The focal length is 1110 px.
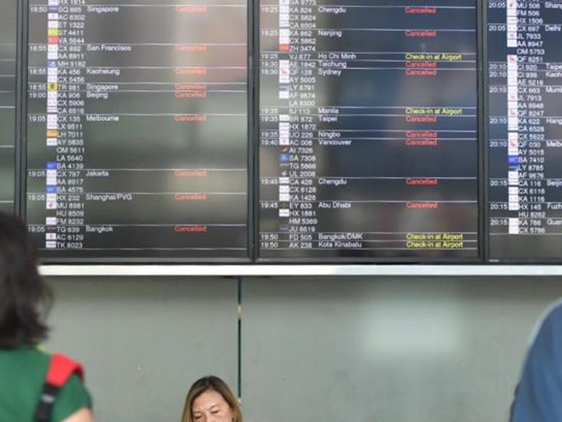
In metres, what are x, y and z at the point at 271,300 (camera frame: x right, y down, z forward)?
(-0.04, 0.34, 4.24)

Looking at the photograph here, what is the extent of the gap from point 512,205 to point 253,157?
96 centimetres

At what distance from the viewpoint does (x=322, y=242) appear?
3983 mm

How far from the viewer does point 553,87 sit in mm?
4051

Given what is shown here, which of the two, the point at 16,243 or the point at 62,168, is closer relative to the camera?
the point at 16,243

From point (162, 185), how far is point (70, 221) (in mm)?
351

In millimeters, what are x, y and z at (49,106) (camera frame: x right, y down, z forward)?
(-837, -375, 4019)

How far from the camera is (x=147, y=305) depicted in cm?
423

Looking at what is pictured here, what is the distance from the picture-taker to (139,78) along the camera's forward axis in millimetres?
4032

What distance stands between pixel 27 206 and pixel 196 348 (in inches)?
32.7

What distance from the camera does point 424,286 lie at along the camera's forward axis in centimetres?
427

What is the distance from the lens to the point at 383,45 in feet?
13.3

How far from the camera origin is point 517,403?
1828 millimetres

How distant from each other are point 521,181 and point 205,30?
1277 millimetres

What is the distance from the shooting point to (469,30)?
13.3ft

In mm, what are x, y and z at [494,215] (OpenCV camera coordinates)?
(779, 18, 4017)

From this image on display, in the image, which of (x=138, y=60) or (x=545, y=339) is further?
(x=138, y=60)

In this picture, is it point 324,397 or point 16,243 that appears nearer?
point 16,243

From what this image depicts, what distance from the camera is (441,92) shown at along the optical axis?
4.04m

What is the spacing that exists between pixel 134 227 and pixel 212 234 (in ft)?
0.91

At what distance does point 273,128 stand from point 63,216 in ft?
2.69
